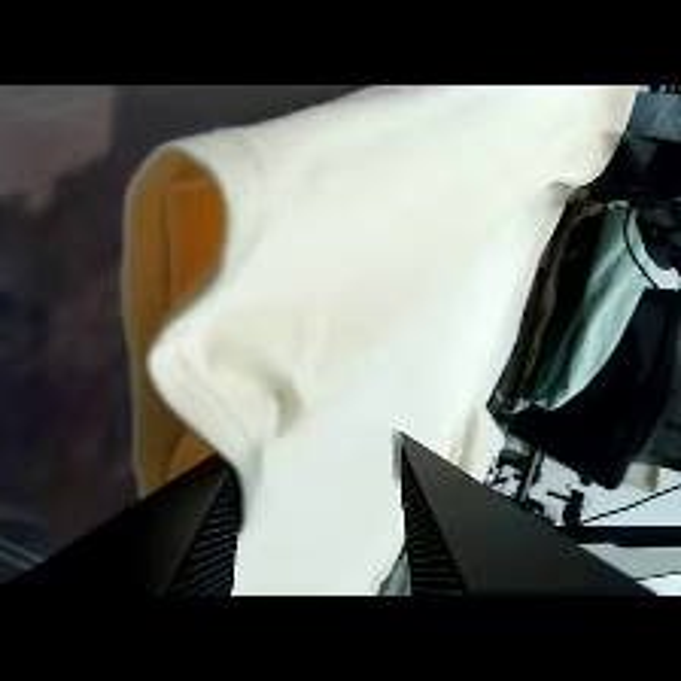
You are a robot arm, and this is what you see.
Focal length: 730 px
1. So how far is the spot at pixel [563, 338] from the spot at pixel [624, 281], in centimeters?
10.9 centimeters
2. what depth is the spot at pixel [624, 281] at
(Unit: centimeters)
95.8 centimeters
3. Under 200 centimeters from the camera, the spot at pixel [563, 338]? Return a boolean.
true
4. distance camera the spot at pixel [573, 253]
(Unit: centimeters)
95.9 centimeters
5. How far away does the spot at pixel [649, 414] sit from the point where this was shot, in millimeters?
1692 millimeters
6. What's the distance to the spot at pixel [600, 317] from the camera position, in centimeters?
97.7 centimeters
